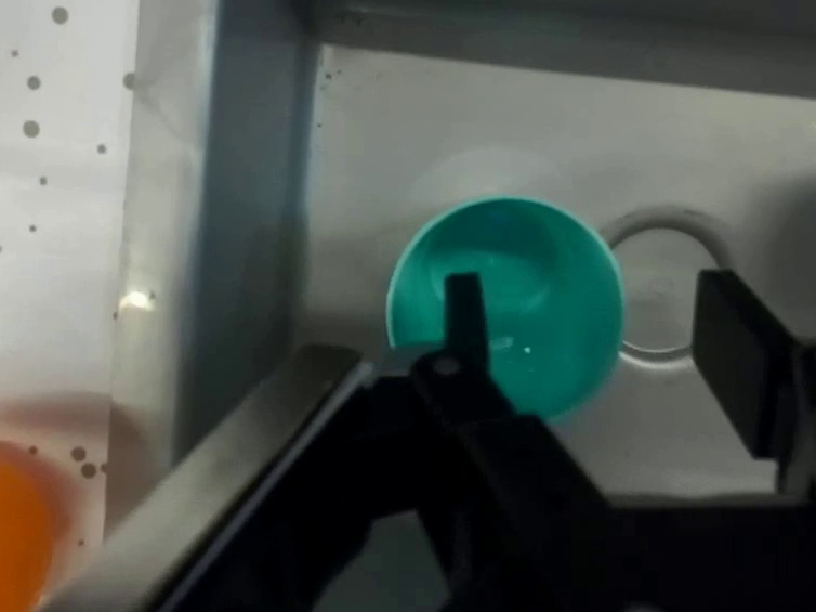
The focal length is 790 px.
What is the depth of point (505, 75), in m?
0.205
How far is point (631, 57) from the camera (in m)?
0.207
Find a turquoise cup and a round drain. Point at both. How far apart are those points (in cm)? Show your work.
Turquoise cup: pixel (547, 380), depth ≈ 19.4 cm
Round drain: pixel (662, 239), depth ≈ 21.1 cm
Gap in the image plane ≈ 4.7 cm
Depth gap = 21.1 - 19.4 = 1.7 cm
Total distance = √(gap in the image plane² + depth gap²) = √(4.7² + 1.7²) = 5.0 cm
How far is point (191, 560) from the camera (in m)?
0.083
